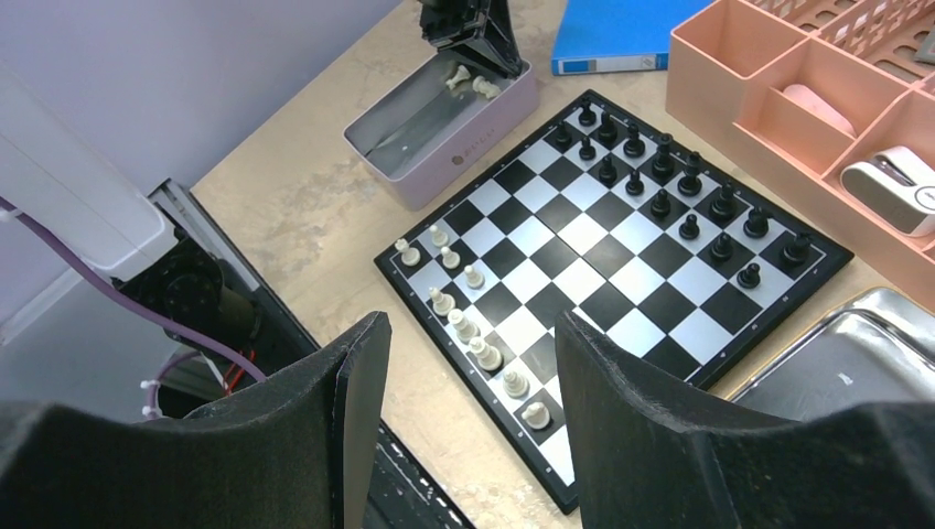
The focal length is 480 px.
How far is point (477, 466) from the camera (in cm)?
36.7
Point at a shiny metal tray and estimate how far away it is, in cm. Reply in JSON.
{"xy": [861, 358], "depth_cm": 32.5}
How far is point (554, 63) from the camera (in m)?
0.520
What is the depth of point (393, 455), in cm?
38.6
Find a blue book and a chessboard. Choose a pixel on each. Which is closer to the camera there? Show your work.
Blue book: at (614, 32), depth ≈ 51.8 cm
Chessboard: at (602, 228), depth ≈ 41.2 cm
Comparison: 41.2 < 51.8
Closer: chessboard
